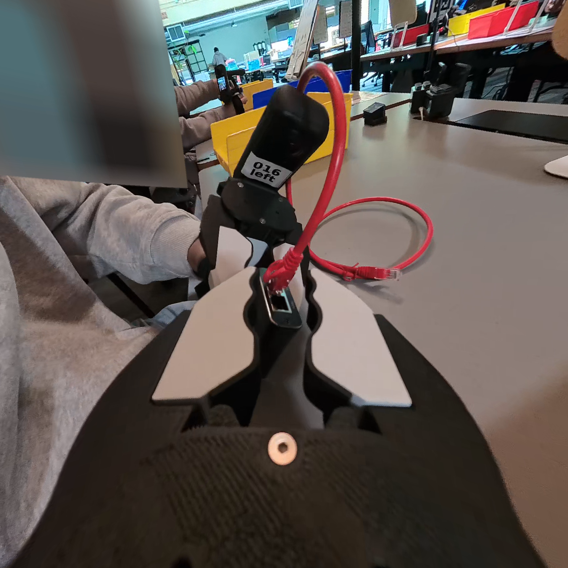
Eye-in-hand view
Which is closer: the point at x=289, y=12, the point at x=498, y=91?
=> the point at x=498, y=91
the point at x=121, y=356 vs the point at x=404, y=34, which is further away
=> the point at x=404, y=34
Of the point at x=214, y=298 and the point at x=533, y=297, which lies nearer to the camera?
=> the point at x=214, y=298
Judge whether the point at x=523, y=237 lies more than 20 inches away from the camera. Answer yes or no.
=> no
